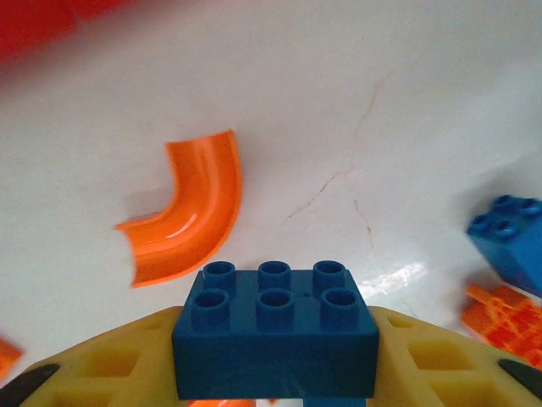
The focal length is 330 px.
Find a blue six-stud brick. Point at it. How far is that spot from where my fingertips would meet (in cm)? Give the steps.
Where the fingertips would meet: pixel (277, 327), depth ≈ 9.4 cm
Blue six-stud brick: pixel (275, 329), depth ≈ 7.6 cm
Ahead = object depth − fingertip depth = 7.6 − 9.4 = -1.8 cm
Right of the fingertips ≈ -0.1 cm
Down from the fingertips ≈ -0.6 cm
Distance = √(ahead² + right² + down²) = √((-1.8)² + (-0.1)² + (-0.6)²) = 1.9 cm
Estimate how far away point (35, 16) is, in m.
0.126
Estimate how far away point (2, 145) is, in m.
0.163
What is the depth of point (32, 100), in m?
0.162
